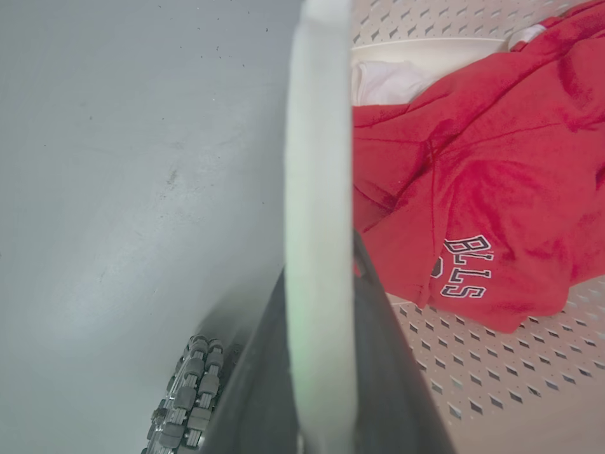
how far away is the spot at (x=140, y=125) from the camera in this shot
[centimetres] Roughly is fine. 43 centimetres
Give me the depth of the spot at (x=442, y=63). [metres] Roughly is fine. 0.24 metres
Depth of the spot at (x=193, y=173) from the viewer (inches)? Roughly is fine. 18 inches
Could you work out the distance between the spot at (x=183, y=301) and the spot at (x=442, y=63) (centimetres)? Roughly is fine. 44 centimetres
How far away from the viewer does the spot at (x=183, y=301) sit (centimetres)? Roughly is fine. 47 centimetres
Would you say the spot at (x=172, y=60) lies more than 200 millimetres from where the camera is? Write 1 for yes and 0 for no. 1
